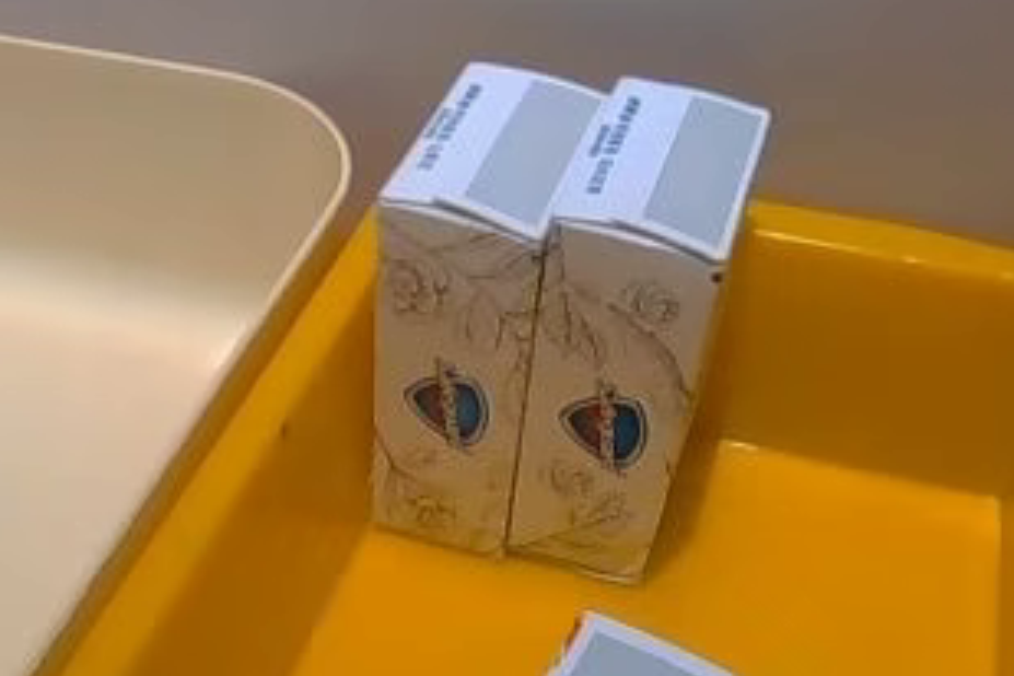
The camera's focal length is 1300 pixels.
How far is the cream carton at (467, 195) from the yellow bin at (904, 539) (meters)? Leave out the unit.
0.152

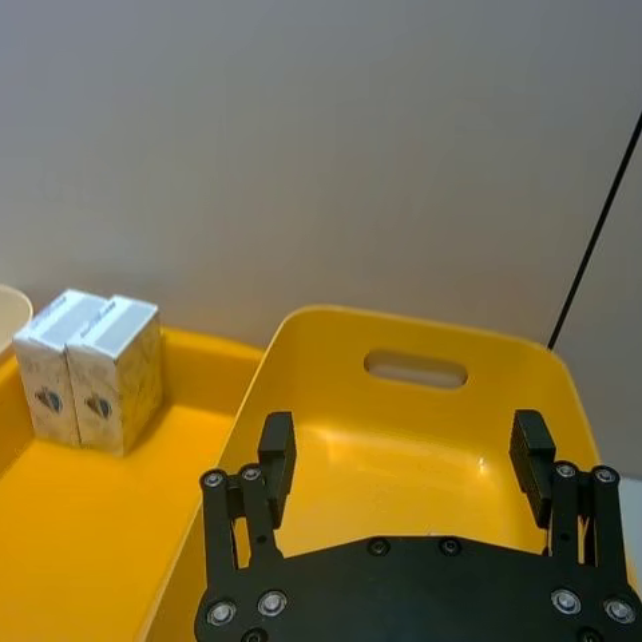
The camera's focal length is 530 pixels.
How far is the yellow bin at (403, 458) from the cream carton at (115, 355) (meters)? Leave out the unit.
0.230

